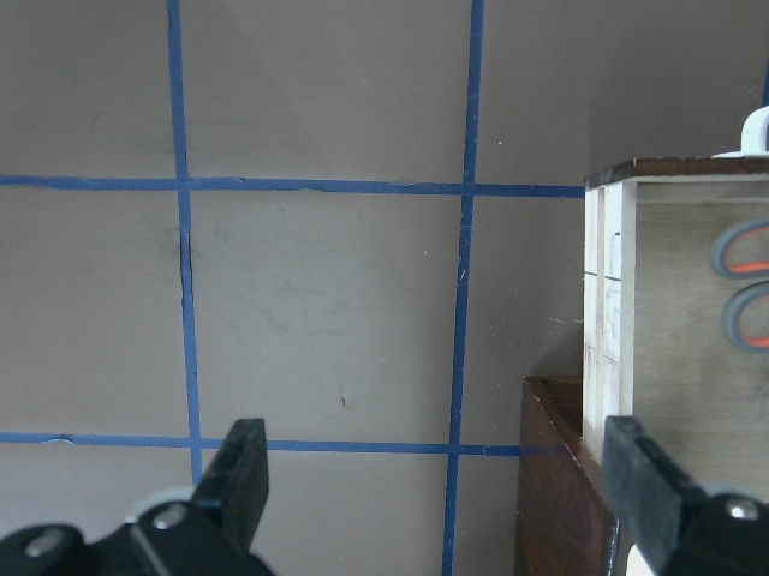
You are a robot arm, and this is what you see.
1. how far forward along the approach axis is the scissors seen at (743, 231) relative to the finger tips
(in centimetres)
22cm.
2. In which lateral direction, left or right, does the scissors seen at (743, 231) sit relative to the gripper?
Right.
